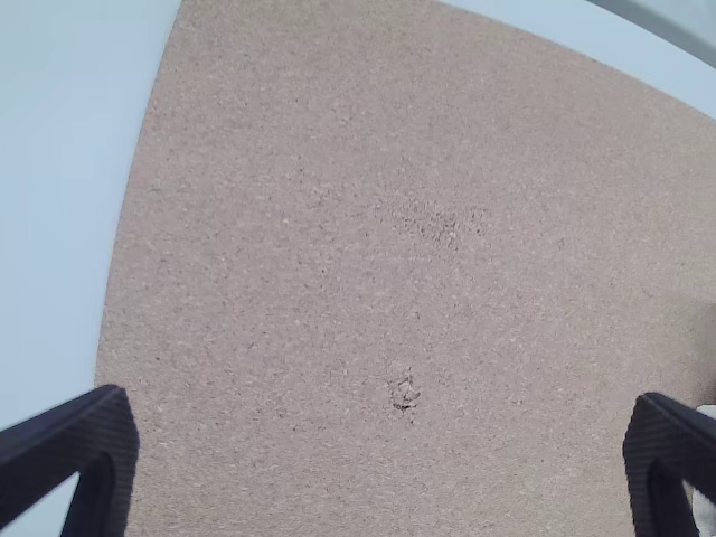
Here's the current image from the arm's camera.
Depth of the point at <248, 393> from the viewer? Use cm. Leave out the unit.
22.1
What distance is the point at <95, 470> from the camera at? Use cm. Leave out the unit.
8.4
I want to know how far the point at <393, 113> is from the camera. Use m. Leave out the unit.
0.260
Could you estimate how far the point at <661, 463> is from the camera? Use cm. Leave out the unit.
8.6
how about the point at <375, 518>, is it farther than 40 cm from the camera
no
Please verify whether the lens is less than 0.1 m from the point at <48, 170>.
no
